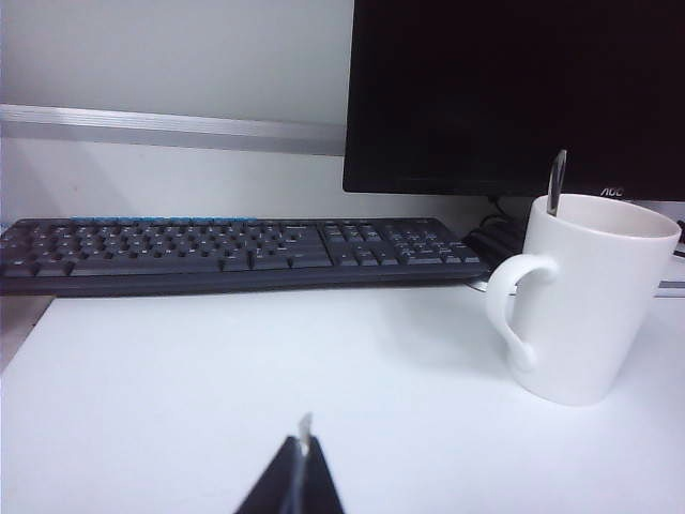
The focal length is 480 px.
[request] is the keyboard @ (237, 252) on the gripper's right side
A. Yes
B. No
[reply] B. No
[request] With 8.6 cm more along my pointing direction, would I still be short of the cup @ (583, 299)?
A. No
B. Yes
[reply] B. Yes
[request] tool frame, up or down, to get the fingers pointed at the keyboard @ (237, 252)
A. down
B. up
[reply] A. down
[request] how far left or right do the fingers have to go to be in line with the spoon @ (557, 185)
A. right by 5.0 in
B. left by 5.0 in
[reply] A. right by 5.0 in
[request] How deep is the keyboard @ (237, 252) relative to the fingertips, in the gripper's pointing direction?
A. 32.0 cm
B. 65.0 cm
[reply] A. 32.0 cm
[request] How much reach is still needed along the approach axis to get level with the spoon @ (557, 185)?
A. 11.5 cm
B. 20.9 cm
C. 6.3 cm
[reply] B. 20.9 cm
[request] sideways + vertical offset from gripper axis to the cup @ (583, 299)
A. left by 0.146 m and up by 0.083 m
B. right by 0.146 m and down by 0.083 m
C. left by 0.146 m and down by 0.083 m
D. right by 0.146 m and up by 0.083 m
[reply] B. right by 0.146 m and down by 0.083 m
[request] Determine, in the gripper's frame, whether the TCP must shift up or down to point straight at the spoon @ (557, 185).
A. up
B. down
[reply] B. down
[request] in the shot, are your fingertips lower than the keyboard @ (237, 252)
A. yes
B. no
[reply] A. yes
